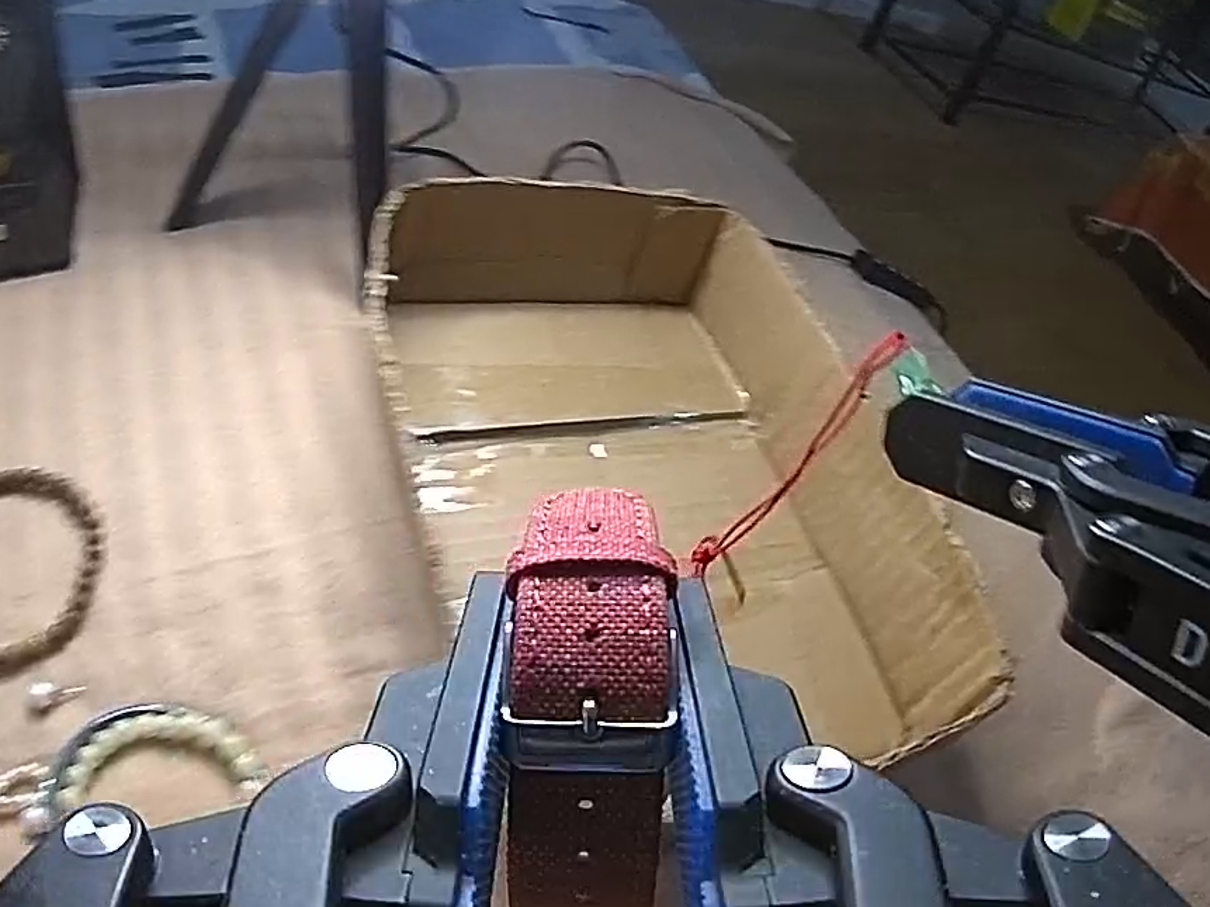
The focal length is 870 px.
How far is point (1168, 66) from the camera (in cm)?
196.0
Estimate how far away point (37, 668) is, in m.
0.227
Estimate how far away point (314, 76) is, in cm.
50.5
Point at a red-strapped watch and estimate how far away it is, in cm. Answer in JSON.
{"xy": [589, 716], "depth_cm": 9.0}
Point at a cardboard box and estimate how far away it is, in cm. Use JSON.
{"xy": [558, 336], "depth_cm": 38.9}
